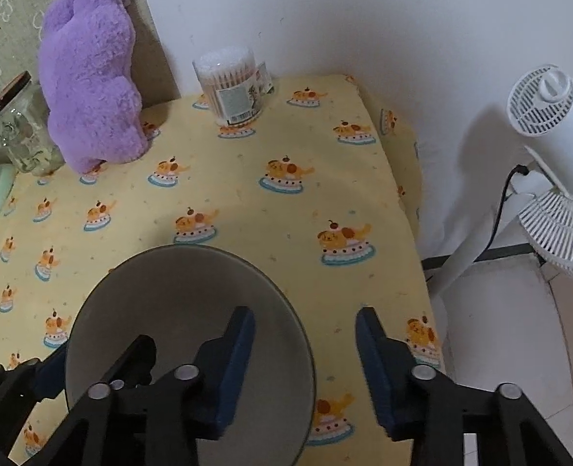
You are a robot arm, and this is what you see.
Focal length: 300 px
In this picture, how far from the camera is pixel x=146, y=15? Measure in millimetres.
245 mm

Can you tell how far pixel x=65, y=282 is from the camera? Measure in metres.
0.221 m

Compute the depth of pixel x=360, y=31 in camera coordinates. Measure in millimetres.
283 mm

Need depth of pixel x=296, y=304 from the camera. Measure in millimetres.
188 mm

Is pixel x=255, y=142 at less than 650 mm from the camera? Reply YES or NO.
YES

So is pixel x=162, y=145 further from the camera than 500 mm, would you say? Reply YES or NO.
NO

